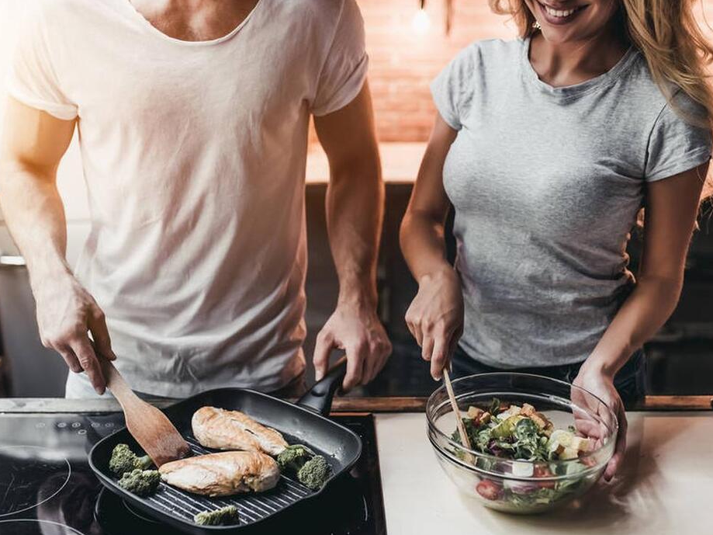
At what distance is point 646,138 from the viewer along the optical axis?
1339mm

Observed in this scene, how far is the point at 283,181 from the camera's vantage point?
1.46m

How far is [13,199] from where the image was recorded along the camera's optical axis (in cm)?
144

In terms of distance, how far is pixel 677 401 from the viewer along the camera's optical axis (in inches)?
53.2

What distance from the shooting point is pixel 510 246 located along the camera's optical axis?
4.85ft

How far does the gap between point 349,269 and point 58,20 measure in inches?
24.6

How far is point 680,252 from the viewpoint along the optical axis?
1.36 metres

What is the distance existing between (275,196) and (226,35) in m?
0.27

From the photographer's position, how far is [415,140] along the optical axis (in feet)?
11.8

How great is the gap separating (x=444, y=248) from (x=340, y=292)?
0.20 m

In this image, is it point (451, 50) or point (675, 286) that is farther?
point (451, 50)

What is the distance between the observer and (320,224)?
3046 mm

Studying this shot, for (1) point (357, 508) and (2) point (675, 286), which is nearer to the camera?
(1) point (357, 508)

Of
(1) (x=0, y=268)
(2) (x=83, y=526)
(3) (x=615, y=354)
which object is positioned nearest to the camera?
(2) (x=83, y=526)

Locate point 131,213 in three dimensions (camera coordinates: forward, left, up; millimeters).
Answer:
(1421, 373, 89)

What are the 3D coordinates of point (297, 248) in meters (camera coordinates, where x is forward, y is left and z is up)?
(1.56, 0.11, 0.04)

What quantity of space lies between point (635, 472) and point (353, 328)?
1.50ft

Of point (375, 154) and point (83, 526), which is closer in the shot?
point (83, 526)

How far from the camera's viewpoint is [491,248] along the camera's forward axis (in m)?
1.50

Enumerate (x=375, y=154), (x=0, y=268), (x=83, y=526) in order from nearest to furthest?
(x=83, y=526), (x=375, y=154), (x=0, y=268)

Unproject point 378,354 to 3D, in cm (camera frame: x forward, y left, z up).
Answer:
(134, -3, -14)

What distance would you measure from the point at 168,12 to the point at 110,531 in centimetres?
81

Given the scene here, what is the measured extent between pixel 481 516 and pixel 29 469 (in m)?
0.60
